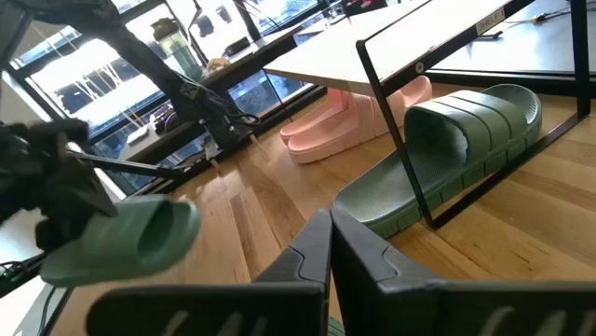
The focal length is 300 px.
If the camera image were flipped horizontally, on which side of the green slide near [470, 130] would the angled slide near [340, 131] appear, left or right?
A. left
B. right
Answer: B.
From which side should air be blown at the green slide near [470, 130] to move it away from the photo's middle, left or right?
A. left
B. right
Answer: A.
